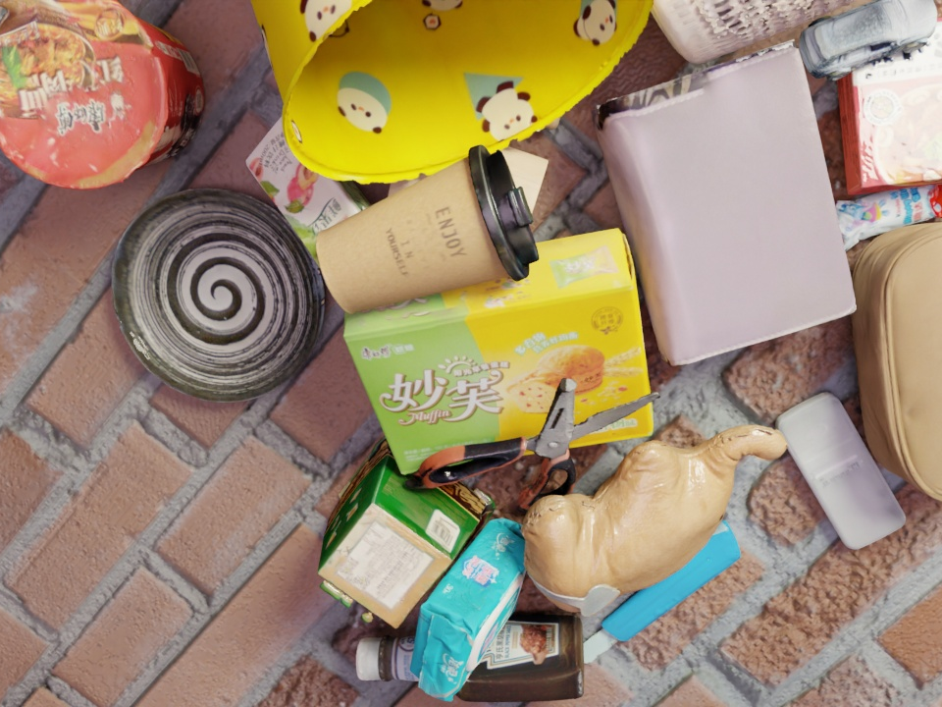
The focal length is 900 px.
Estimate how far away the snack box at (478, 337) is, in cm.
68.3
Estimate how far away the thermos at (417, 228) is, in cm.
60.2
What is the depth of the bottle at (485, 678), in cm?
77.9
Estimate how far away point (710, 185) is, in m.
0.61
